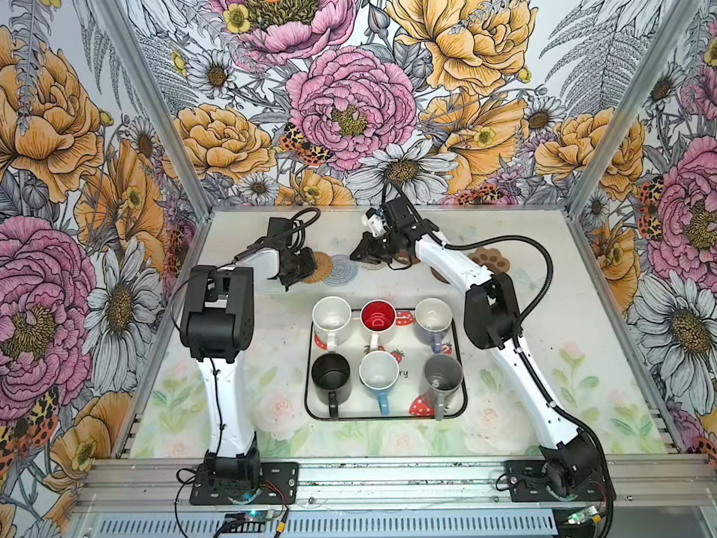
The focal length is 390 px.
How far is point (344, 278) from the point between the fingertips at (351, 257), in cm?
6.5
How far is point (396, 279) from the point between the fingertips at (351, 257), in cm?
13.9
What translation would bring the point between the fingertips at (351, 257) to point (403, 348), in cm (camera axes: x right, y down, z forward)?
13.1, 21.3, -12.3
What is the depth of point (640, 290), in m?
0.99
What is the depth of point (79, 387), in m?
0.74
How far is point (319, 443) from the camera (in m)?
0.81
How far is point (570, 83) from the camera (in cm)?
98.3
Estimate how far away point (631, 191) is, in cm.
102.0
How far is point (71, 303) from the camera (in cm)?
72.9
